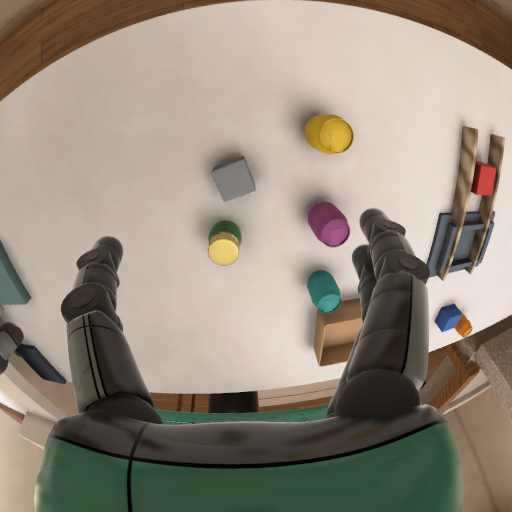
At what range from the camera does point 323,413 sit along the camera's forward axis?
0.544 m

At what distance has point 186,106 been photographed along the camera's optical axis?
23.8 centimetres

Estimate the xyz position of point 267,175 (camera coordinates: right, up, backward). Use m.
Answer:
(0.014, 0.099, -0.289)

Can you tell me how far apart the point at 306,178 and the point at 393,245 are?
229mm

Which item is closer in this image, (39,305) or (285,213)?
(285,213)

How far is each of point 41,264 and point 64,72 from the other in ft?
1.095

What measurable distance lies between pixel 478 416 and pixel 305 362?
118.57 inches

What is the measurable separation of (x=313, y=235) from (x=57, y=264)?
1.440 feet

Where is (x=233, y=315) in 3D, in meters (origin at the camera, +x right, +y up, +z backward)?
(-0.039, -0.102, -0.409)

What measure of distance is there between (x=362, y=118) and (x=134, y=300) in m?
0.445

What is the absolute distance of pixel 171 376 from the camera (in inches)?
20.22

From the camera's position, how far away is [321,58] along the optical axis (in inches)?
8.36

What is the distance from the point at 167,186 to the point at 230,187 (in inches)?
3.46

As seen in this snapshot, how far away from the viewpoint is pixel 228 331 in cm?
43.1

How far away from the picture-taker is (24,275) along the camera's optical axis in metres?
0.342

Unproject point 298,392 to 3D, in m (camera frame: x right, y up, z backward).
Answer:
(0.402, -1.292, -2.035)

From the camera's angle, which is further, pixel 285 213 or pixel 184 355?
pixel 184 355

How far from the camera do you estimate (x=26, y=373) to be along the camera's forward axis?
1040 millimetres

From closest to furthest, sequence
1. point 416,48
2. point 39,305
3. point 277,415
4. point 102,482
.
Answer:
point 102,482 → point 416,48 → point 39,305 → point 277,415

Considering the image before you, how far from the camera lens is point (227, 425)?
3.5 centimetres

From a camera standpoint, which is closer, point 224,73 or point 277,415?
point 224,73

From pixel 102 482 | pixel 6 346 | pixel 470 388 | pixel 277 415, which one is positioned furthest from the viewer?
pixel 470 388

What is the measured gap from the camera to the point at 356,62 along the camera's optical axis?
21.3 cm
